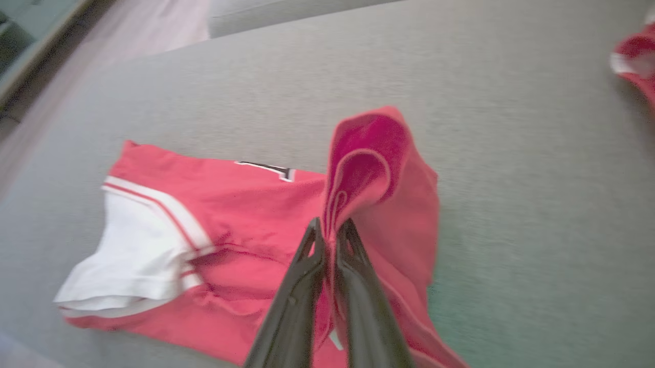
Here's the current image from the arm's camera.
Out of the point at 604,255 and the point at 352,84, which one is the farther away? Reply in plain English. The farther one is the point at 352,84.
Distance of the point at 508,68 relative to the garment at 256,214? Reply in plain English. Best guess: 10.0 inches.
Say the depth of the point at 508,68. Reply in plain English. The point at 508,68 sits about 8.5 inches away.
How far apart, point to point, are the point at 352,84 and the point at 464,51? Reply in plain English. The distance is about 4.3 inches.
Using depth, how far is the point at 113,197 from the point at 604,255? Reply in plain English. ~15.9 inches
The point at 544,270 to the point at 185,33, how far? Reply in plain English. Around 68.2 inches.
